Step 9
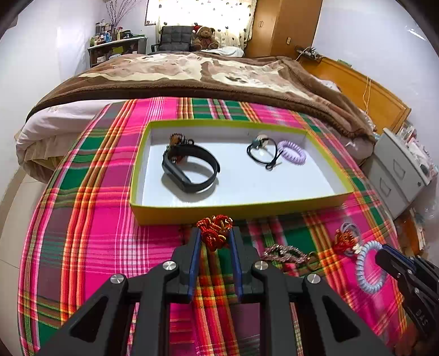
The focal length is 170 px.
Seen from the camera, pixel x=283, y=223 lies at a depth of 18.2 cm.
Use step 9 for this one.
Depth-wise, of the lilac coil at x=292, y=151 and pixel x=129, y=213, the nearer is pixel x=129, y=213.
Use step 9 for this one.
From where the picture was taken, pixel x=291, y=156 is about 26.0 cm away.
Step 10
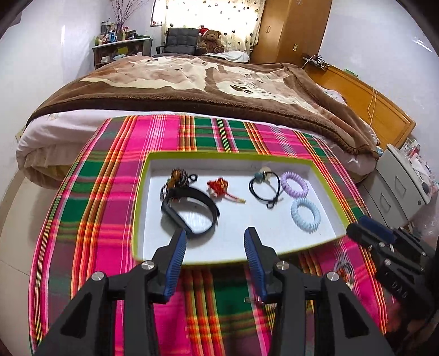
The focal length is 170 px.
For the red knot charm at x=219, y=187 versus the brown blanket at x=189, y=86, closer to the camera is the red knot charm.
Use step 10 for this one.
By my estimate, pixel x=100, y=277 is 5.7 cm from the camera.
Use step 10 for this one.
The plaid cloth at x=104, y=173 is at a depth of 21.9 cm.
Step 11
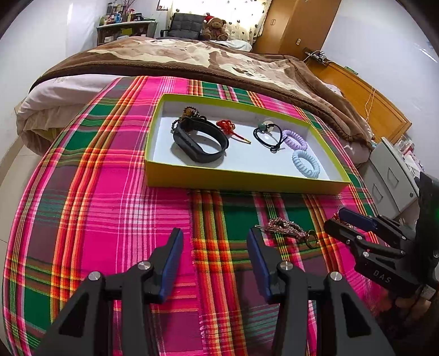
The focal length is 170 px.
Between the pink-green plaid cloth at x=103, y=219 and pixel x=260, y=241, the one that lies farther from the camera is the pink-green plaid cloth at x=103, y=219.
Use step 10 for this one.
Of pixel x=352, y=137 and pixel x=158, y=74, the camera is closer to pixel x=352, y=137.
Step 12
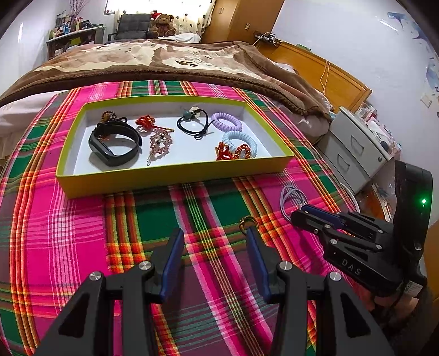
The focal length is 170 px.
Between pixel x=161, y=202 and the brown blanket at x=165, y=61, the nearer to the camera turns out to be pixel x=161, y=202.
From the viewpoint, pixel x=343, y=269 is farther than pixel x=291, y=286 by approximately 3.9 cm.
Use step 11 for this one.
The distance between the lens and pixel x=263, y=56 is 151.6 cm.
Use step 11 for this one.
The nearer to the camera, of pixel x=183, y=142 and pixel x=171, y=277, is pixel x=171, y=277.
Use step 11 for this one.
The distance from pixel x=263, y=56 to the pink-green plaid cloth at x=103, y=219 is 203.7 cm.
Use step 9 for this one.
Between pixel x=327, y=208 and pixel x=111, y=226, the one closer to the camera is pixel x=111, y=226.
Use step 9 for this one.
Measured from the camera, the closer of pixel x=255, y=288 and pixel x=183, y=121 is pixel x=255, y=288.
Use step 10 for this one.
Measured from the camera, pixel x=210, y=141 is 31.9 cm away.
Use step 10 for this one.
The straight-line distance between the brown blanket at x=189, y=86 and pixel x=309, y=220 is 68.8 cm.
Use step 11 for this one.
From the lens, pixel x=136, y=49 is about 63.5 cm away.
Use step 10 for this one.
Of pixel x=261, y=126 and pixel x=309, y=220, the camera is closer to pixel x=309, y=220.
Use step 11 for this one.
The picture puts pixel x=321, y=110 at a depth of 57.9 cm.
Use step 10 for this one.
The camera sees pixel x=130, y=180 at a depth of 22.2 cm.
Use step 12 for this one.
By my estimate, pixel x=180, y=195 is 17.0 cm from the camera.
